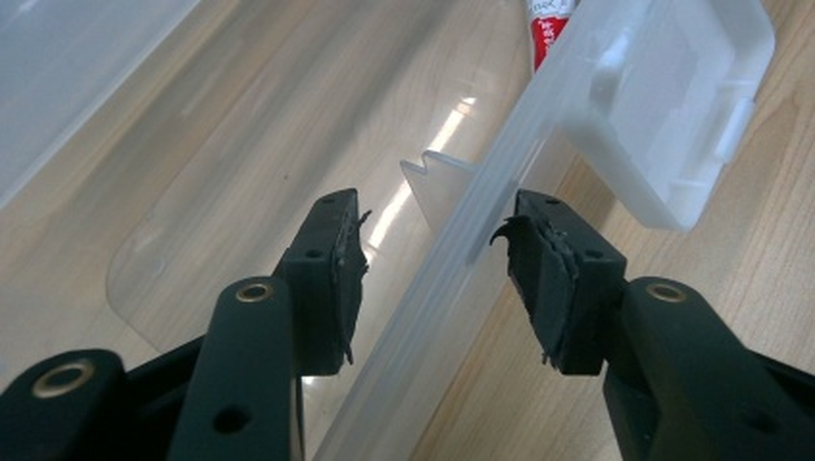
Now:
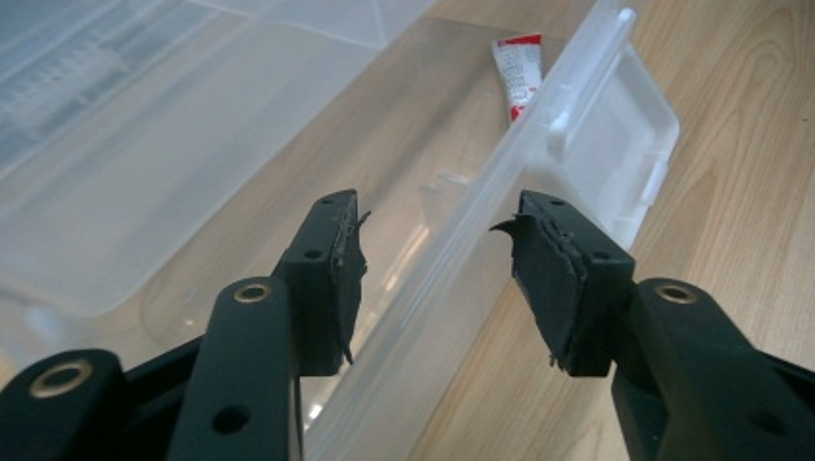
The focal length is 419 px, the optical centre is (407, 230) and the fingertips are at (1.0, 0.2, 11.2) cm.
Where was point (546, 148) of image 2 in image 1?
[589, 94]
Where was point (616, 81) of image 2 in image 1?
out of view
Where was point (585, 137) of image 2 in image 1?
[643, 70]
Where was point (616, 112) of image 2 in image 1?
[684, 25]
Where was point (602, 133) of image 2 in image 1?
[663, 60]
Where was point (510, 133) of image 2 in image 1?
[536, 76]
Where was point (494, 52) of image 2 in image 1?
out of view
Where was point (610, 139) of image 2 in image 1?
[674, 68]
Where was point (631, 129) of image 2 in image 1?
[700, 49]
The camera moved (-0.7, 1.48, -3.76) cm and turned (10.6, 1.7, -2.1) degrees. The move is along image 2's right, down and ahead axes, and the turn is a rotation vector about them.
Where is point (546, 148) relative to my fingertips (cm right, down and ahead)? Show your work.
Match in image 1: (589, 94)
Lens distortion: small
Corrected for the turn = (589, 94) rotated by (-10.6, -1.7, 2.1) degrees = (571, 183)
Disparity in y = 183 - 148 = 35 px
Pixels from centre = 183 - 230 = -47 px
Depth = (focal length * move down - pixels from centre * move ahead) / disparity = (419 * 1.48 - (-47) * (-3.76)) / 35 = (620.12 - 176.72) / 35 = 443.4 / 35 = 12.7 cm
Right of the camera = (x - centre x) * depth / focal length = (546 - 407) * 12.7 / 419 = 4.2 cm
Down from the camera = (y - centre y) * depth / focal length = (148 - 230) * 12.7 / 419 = -2.5 cm
Offset = (right, down, depth) - fingertips = (4.2, -2.5, 12.7) - (1.0, 0.2, 11.2) = (3.2, -2.7, 1.5) cm
If I closed now, would that point be between the fingertips? no
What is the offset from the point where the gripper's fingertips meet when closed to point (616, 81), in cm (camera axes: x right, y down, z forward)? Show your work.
Match in image 1: out of view, so can't triangulate
Depth by eye: about 14.9 cm
Right of the camera = (x - centre x) * depth / focal length = (616 - 407) * 14.9 / 419 = 7.4 cm
Down from the camera = (y - centre y) * depth / focal length = (81 - 230) * 14.9 / 419 = -5.3 cm
Offset = (right, down, depth) - fingertips = (7.4, -5.3, 14.9) - (1.0, 0.2, 11.2) = (6.4, -5.5, 3.7) cm
If I closed now, would that point be between the fingertips? no
